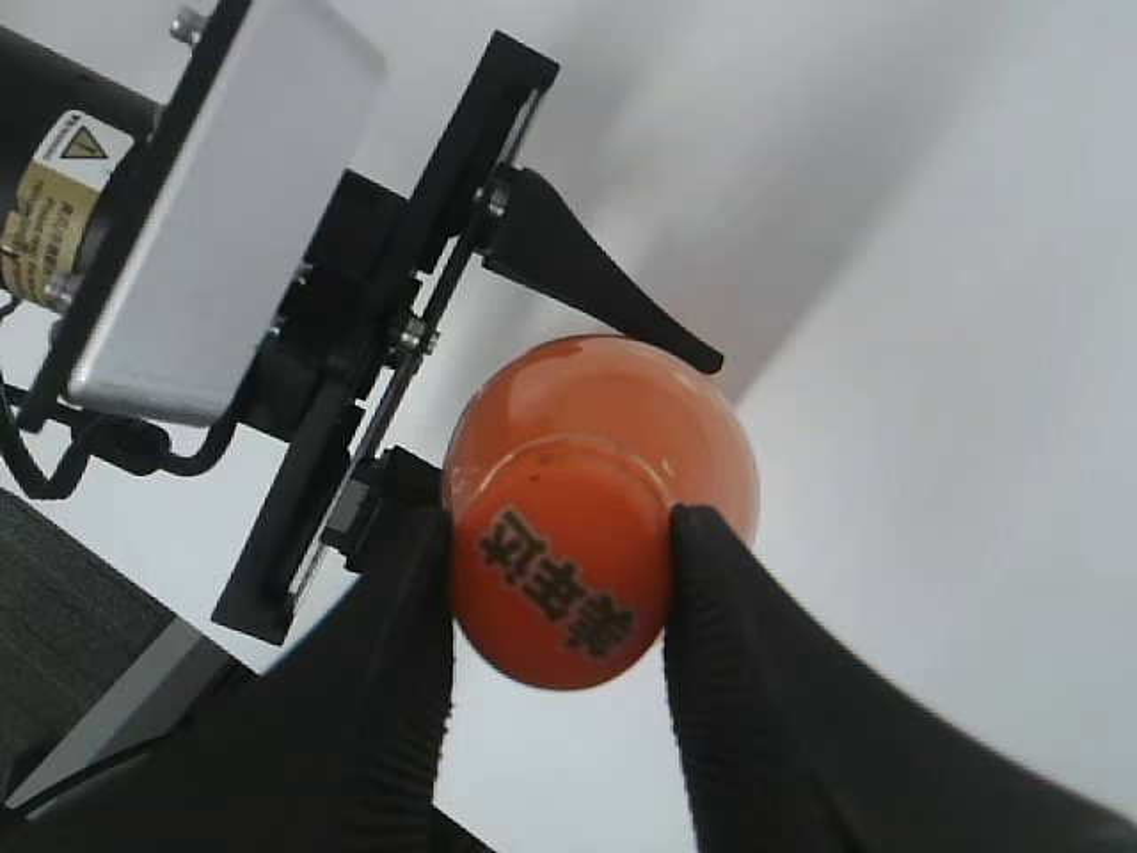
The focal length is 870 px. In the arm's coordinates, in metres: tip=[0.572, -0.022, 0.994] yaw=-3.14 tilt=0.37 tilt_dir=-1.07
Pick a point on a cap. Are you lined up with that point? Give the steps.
Cap: at (558, 585)
Spot straight below the gripper: (564, 577)
Offset right in the picture: about 0.001 m
Offset up in the picture: about 0.002 m
Picture right, in the arm's axes = (cos(yaw), sin(yaw)) = (cos(-3.14), sin(-3.14)) = (-1.000, -0.002)
Picture up, in the arm's axes = (-sin(yaw), cos(yaw)) = (0.002, -1.000)
Move = offset right * picture right + offset up * picture up = 0.001 * (-1.000, -0.002) + 0.002 * (0.002, -1.000) = (-0.001, -0.002) m
Target = tip + move = (0.572, -0.022) + (-0.001, -0.002) = (0.571, -0.024) m
Distance to move = sqrt((-0.001)^2 + (-0.002)^2) = 0.002 m
Lined up (within 0.02 m)? 0.002 < 0.02, so yes
